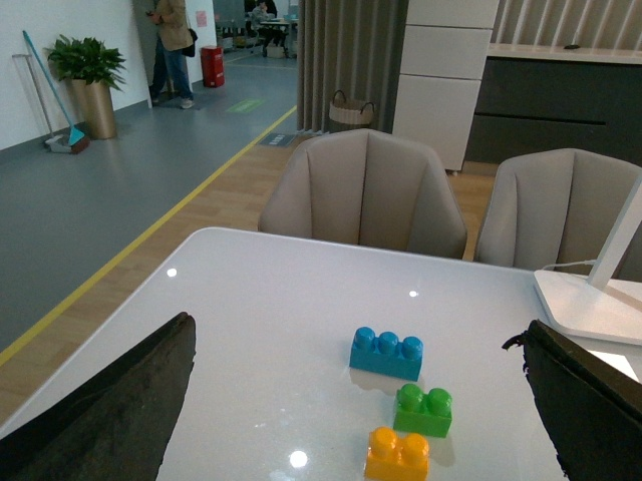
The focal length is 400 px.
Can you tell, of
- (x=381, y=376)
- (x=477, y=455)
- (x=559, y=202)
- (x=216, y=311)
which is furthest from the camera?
(x=559, y=202)

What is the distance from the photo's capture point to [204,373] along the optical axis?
0.54m

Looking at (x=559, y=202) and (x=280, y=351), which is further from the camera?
(x=559, y=202)

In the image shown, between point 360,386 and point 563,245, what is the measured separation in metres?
0.62

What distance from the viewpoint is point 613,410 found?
7.2 centimetres

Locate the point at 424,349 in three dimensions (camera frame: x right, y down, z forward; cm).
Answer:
(15.6, 15.3, 59.4)

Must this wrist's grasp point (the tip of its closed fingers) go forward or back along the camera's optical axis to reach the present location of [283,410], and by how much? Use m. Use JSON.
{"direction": "forward", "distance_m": 0.393}

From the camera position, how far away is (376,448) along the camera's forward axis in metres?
0.40

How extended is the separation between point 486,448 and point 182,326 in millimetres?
477

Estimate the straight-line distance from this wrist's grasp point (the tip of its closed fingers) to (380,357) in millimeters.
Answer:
448

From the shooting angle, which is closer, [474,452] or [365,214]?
[474,452]

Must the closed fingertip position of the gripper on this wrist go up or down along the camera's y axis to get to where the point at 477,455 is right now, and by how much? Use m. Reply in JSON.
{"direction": "down", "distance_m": 0.216}

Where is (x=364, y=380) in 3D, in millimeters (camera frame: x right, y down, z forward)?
(60, 181, 539)

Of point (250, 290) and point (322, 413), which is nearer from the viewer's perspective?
point (322, 413)

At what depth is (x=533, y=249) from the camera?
34.60 inches

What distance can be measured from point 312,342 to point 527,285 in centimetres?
43.7

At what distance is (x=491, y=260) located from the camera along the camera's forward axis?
2.796 ft

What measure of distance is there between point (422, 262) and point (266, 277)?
319 millimetres

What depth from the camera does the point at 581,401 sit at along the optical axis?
0.08m

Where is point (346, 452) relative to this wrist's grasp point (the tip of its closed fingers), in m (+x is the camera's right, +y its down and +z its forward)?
(0.021, 0.211, 0.347)

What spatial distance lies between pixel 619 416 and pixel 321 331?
563 millimetres

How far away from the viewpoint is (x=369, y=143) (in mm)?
875

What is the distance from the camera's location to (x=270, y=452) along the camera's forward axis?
17.56 inches

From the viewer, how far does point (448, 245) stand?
0.86m

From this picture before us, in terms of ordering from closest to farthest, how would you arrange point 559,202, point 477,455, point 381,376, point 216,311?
point 477,455 < point 381,376 < point 216,311 < point 559,202

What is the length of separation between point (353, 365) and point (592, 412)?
48.9 cm

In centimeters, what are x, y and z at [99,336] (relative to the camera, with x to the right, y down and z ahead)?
(-32.9, 13.4, 59.3)
